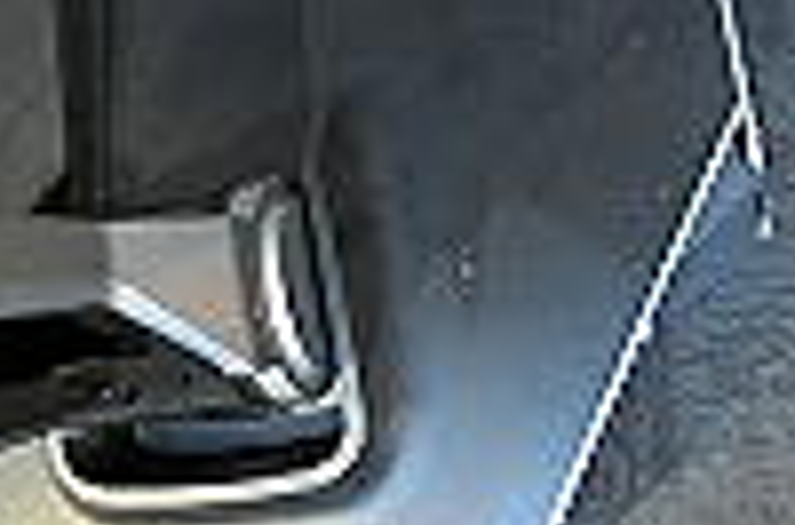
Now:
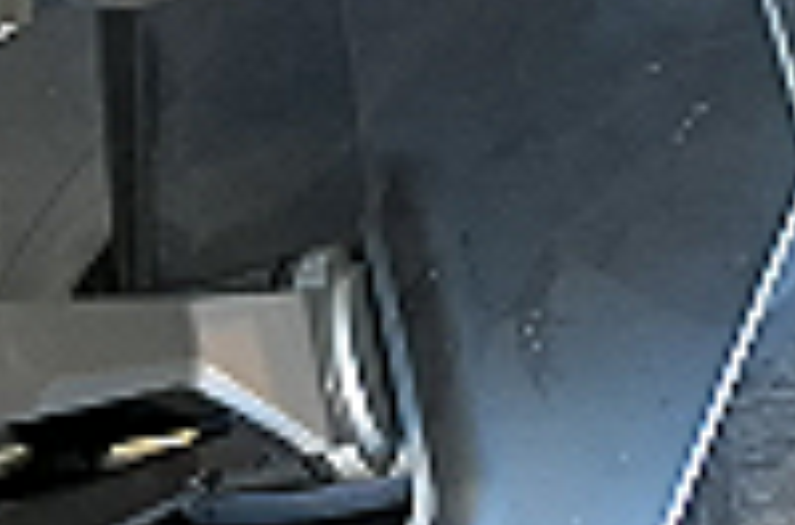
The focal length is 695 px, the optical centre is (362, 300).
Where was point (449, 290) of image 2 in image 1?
[385, 222]
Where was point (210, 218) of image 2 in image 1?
[163, 153]
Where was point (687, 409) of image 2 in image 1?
[608, 338]
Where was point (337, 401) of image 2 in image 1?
[265, 328]
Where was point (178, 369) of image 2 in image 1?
[94, 289]
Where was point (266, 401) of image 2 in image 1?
[185, 322]
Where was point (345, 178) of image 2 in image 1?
[294, 114]
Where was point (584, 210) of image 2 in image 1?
[519, 145]
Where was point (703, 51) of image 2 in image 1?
out of view
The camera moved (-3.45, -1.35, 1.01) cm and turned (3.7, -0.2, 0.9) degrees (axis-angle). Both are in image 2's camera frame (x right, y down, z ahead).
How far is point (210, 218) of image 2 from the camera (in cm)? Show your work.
Match in image 1: (163, 153)
Lens distortion: small
Corrected for the turn = (163, 153) rotated by (-3.7, 0.2, -0.9) degrees = (166, 203)
Parallax in x = 166 - 210 = -44 px
Pixels from centre = 166 - 362 = -196 px
Depth = (focal length × move right - pixels from centre × move ahead) / parallax = (695 × (-3.45) - (-196) × 1.01) / (-44) = (-2397.75 - (-197.96)) / (-44) = -2199.79 / (-44) = 50.0 cm
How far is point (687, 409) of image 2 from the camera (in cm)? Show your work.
Match in image 1: (608, 338)
Lens distortion: small
Corrected for the turn = (608, 338) rotated by (-3.7, 0.2, -0.9) degrees = (613, 379)
Parallax in x = 613 - 687 = -74 px
Pixels from centre = 613 - 362 = 251 px
Depth = (focal length × move right - pixels from centre × move ahead) / parallax = (695 × (-3.45) - 251 × 1.01) / (-74) = (-2397.75 - 253.51) / (-74) = -2651.26 / (-74) = 35.8 cm
